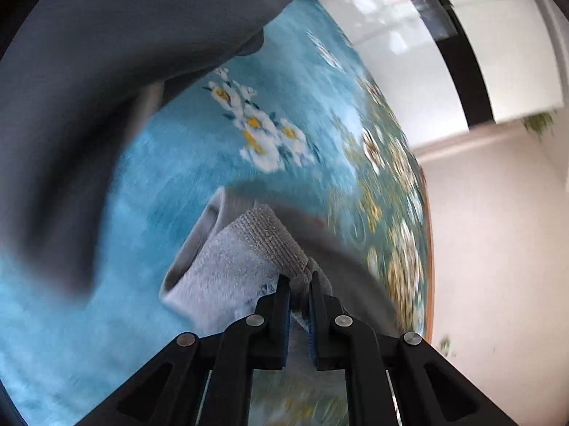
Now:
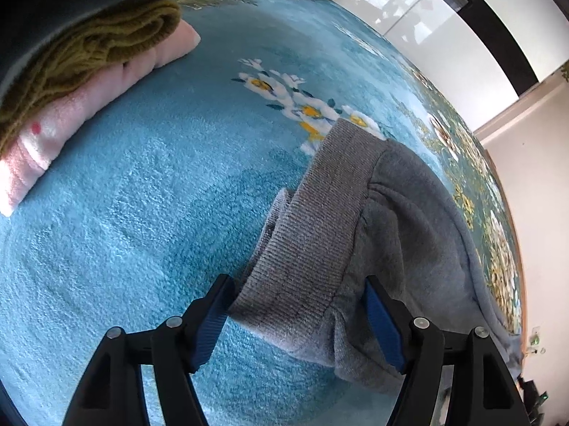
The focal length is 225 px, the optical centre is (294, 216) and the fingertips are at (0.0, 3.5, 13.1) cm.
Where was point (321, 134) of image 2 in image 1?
[257, 143]
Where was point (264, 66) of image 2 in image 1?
[229, 76]
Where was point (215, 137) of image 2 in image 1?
[185, 137]
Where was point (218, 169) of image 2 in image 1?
[185, 161]
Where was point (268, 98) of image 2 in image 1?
[225, 108]
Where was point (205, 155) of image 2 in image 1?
[177, 149]
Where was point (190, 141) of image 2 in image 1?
[169, 138]
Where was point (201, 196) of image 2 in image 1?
[173, 178]
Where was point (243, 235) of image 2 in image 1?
[195, 208]
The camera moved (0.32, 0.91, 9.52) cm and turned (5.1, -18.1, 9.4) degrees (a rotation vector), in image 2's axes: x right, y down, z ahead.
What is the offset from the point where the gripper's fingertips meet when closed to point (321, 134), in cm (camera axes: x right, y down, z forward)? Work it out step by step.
In image 1: (257, 143)
Lens distortion: small
With the camera's turn undone = (257, 143) rotated by (-5.1, 18.1, -9.4) degrees = (319, 166)
Shift in y = 166 − 134 = 32 px
Pixels from centre = 166 − 216 = -50 px
Depth = (focal length × move down − pixels from centre × move ahead) ÷ shift = (225 × 0.91 − (-50) × 9.52) ÷ 32 = (204.75 − (-476)) ÷ 32 = 680.75 ÷ 32 = 21.3 cm
Right of the camera ≈ 2.7 cm
Down from the camera ≈ -8.2 cm
Offset = (right, down, depth) − fingertips = (2.7, -8.2, 21.3) − (0.0, 3.5, 13.1) = (2.7, -11.7, 8.2) cm
Between the fingers? no
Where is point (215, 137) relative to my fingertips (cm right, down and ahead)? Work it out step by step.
In image 1: (185, 137)
Lens distortion: too large to triangulate
Estimated depth ≈ 15.9 cm
Right of the camera ≈ -6.2 cm
Down from the camera ≈ -6.1 cm
Offset = (right, down, depth) − fingertips = (-6.2, -6.1, 15.9) − (0.0, 3.5, 13.1) = (-6.2, -9.6, 2.8) cm
Between the fingers? no
